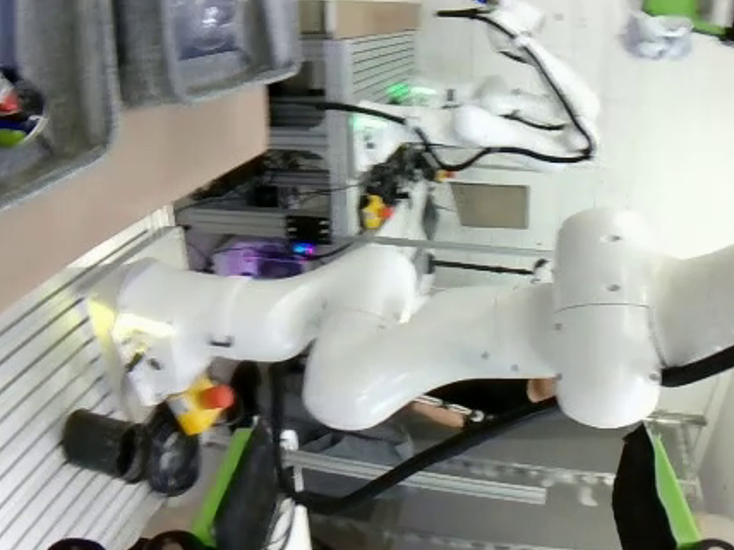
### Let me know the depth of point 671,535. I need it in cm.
~9.4 centimeters

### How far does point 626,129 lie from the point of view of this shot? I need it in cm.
~299.8 centimeters

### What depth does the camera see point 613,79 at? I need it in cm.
~292.6 centimeters

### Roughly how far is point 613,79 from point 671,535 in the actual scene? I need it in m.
~3.253 meters

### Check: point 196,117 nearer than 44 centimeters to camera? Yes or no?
no

